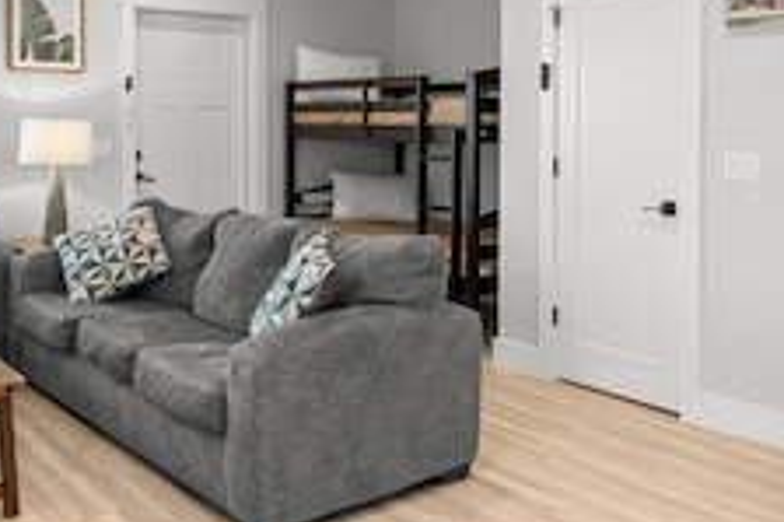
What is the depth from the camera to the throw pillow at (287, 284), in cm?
329.5
